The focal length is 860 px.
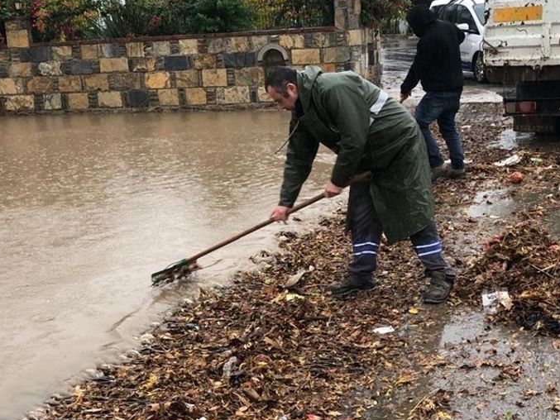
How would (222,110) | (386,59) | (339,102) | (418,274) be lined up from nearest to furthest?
(339,102) → (418,274) → (222,110) → (386,59)

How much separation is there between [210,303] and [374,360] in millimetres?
1468

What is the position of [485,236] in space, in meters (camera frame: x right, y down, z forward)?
(1.57, 0.20, 6.61)

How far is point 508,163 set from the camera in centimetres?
923

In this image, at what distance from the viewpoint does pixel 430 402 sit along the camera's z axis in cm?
393

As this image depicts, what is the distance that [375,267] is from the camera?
564 cm

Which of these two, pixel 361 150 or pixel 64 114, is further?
pixel 64 114

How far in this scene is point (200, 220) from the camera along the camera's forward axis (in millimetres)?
7855

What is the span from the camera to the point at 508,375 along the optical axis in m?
4.15

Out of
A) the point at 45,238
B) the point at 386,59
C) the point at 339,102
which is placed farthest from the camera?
the point at 386,59

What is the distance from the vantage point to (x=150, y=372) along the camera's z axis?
4547 millimetres

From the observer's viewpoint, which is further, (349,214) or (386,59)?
(386,59)

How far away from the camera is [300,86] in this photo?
5.02m

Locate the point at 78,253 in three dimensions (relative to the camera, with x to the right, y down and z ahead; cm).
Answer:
(-163, 35, 698)

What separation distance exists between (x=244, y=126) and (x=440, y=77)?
582 centimetres

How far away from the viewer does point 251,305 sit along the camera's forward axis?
17.8 feet

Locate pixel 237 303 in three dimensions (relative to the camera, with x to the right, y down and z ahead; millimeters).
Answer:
(-272, 601, 5541)

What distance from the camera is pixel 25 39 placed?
52.4 ft

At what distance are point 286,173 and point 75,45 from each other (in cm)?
1143

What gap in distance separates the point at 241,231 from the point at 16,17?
34.1ft

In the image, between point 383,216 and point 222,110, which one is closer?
point 383,216

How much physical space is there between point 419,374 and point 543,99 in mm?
6395

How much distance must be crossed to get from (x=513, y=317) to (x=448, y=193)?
11.4 feet
